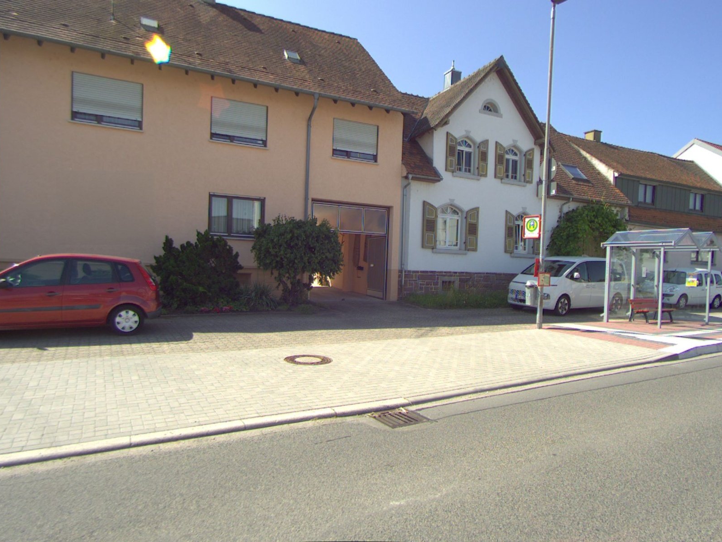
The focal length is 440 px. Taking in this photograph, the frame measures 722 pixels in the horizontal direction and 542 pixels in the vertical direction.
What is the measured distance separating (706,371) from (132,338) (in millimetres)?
9965

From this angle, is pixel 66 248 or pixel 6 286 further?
pixel 66 248

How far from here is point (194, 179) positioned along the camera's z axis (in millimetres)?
13417

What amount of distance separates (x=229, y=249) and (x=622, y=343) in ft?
31.8

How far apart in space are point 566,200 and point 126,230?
58.6ft

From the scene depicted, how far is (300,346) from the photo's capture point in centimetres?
814

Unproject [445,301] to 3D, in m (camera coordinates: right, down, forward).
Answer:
(2.86, 0.98, 15.13)

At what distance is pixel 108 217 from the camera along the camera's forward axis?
12.8 metres

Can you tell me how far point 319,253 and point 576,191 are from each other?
1365 centimetres

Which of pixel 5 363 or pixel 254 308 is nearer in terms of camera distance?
pixel 5 363

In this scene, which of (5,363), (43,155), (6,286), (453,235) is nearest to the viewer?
(5,363)

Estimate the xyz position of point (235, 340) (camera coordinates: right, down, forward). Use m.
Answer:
(-2.37, 1.26, 8.35)

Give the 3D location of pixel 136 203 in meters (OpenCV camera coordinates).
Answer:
(-6.49, -1.87, 12.79)

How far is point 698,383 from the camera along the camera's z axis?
260 inches

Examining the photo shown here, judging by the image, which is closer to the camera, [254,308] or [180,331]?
[180,331]

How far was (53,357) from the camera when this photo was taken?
22.0 feet

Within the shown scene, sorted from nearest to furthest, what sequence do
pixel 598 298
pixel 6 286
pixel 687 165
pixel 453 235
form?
pixel 6 286
pixel 598 298
pixel 453 235
pixel 687 165

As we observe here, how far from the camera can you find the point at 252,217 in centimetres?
1476

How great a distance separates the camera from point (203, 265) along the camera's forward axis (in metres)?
11.8

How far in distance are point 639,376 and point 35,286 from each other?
10994mm

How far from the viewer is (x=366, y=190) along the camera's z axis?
52.3ft

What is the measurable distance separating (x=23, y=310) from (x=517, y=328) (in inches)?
410

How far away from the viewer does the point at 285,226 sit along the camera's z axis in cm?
1205
